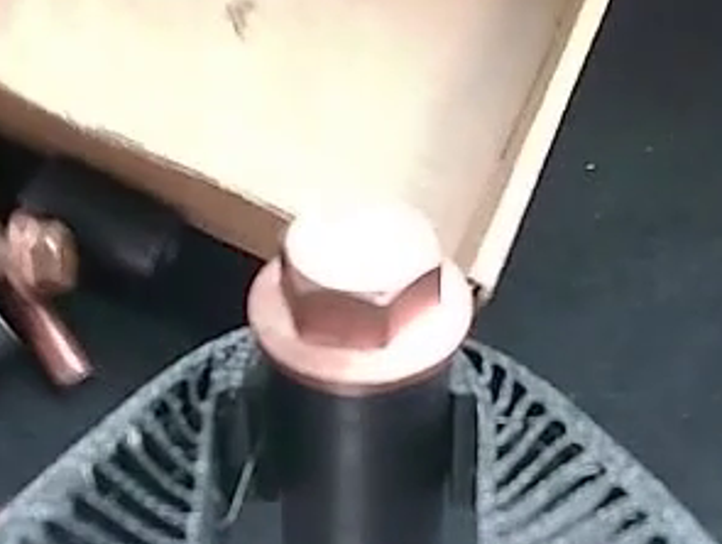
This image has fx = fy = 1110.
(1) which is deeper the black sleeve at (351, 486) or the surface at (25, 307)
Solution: the surface at (25, 307)
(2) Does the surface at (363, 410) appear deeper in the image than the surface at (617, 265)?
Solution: no
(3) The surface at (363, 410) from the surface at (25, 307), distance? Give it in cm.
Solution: 17.2 centimetres
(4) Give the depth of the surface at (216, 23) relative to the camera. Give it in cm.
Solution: 29.9 centimetres
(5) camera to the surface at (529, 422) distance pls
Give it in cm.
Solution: 11.3 centimetres
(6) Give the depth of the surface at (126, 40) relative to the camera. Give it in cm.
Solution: 29.5 centimetres
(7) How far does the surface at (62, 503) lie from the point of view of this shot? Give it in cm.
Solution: 9.8 centimetres
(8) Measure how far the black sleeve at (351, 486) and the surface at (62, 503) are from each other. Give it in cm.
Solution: 3.4 centimetres
